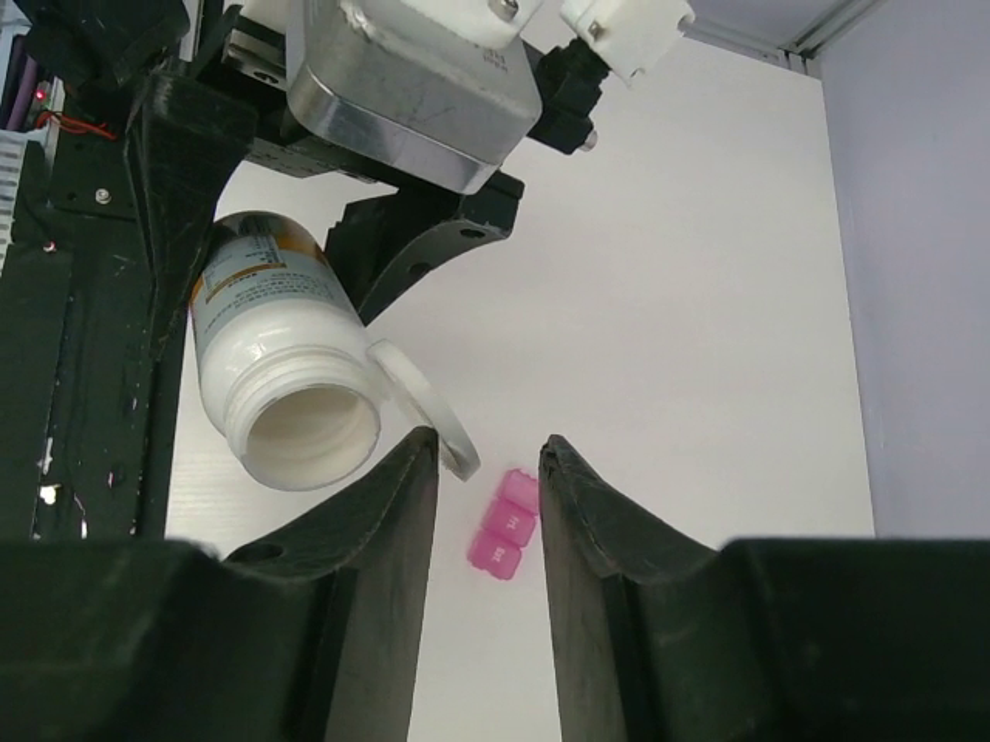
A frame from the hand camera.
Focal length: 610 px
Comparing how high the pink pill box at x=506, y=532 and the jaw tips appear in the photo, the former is lower.
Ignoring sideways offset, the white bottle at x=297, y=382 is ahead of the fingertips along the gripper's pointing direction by 1.1 cm.
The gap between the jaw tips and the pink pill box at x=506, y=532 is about 36.2 cm.
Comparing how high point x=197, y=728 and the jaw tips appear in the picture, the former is lower.
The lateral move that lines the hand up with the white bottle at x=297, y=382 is 4.7 cm left.
